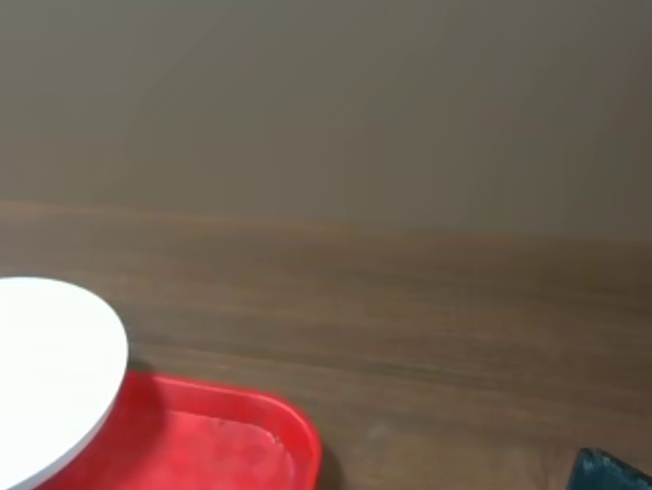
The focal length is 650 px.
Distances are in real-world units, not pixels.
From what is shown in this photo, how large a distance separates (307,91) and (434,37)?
115mm

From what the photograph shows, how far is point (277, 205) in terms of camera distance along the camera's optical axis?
2.072 ft

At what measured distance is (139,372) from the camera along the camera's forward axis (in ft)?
1.263

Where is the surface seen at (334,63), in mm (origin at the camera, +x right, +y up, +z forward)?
(6, 158, 567)

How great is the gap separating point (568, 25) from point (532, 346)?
0.259 m

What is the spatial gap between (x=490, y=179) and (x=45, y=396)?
16.17 inches

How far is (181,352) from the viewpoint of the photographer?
1.417 ft

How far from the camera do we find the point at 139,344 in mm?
437

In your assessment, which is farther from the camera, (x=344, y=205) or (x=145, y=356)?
(x=344, y=205)

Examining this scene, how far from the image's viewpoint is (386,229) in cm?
61.4

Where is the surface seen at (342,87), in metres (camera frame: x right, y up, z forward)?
(0.013, 0.138, 0.576)

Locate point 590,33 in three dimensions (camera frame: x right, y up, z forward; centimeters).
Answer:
(20.6, 16.7, 53.4)

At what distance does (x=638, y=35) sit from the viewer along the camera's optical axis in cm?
53.1

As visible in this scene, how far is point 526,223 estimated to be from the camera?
0.610 m

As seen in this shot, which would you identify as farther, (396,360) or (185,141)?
(185,141)

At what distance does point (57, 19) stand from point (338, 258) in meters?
0.340

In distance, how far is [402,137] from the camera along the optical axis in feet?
1.931

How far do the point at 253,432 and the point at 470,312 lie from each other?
0.202 metres

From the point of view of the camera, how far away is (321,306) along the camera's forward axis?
0.492 meters

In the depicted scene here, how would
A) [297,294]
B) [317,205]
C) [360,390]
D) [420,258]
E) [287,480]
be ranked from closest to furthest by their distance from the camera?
[287,480] → [360,390] → [297,294] → [420,258] → [317,205]

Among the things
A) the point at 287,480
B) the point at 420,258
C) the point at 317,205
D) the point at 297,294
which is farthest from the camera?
the point at 317,205

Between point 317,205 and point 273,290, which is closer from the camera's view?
point 273,290

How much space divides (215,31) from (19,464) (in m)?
0.394
